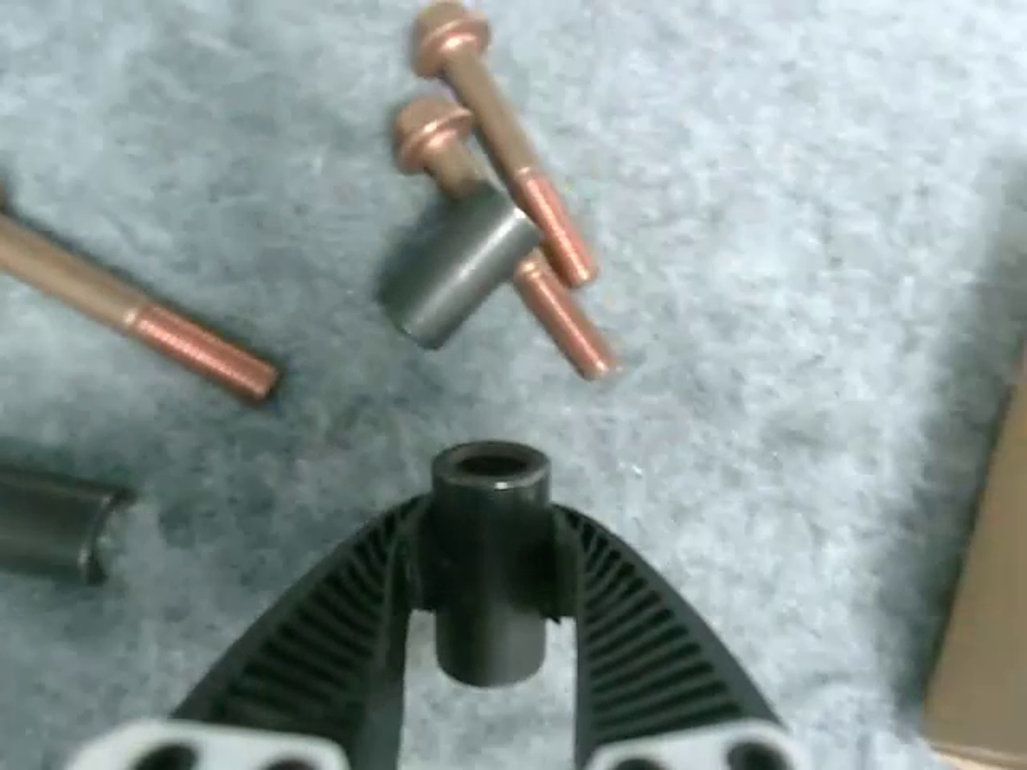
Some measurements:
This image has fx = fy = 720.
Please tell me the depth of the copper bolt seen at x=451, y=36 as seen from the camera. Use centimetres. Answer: 16.7 centimetres.
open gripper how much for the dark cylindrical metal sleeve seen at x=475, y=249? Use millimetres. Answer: 16 millimetres.
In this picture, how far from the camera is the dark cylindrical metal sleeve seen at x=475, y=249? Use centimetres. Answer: 14.7 centimetres.
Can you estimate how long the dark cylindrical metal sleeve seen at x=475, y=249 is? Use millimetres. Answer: 34 millimetres.
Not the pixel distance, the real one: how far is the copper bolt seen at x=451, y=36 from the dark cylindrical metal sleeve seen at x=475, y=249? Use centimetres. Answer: 5.7 centimetres.
